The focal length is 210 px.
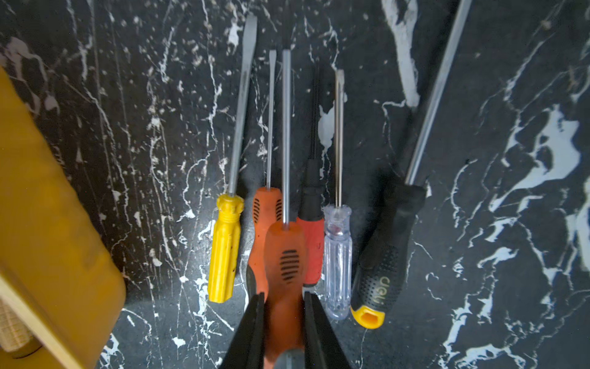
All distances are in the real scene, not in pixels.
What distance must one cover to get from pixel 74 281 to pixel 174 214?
5.9 cm

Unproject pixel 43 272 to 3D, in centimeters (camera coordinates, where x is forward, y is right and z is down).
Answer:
(9.8, -11.7, 3.8)

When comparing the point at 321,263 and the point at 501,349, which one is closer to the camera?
the point at 321,263

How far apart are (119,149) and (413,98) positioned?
18.3cm

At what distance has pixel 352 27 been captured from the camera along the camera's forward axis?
108mm

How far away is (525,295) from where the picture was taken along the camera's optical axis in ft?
0.46

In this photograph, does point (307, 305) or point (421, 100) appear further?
point (421, 100)

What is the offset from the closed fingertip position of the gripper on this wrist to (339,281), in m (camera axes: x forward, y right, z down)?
(0.040, 0.033, 0.007)

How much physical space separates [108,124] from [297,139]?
122 millimetres

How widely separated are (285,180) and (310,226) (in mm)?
29

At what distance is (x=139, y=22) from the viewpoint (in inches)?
4.53

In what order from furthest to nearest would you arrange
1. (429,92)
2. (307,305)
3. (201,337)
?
(201,337)
(429,92)
(307,305)

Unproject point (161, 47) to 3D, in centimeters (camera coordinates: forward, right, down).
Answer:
(11.8, -7.2, -7.4)

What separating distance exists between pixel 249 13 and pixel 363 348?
22.8 centimetres

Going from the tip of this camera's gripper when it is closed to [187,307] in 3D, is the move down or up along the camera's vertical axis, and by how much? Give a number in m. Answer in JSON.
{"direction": "down", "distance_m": 0.041}

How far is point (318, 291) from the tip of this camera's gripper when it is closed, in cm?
6.6

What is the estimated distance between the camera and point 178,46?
0.12m

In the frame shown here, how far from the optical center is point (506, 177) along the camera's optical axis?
0.396ft

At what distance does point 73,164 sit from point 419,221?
235mm

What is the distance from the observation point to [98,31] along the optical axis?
0.12m

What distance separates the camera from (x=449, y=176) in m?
0.12

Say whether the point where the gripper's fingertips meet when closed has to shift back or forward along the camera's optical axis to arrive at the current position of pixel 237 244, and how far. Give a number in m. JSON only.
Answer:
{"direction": "forward", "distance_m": 0.040}

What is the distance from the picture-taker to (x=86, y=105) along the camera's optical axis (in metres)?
0.13

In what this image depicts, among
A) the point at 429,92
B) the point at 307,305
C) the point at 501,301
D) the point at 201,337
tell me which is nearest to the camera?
the point at 307,305

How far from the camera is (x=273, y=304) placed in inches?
3.12

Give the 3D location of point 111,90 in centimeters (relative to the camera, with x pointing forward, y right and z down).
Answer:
(12.7, -10.8, -5.5)
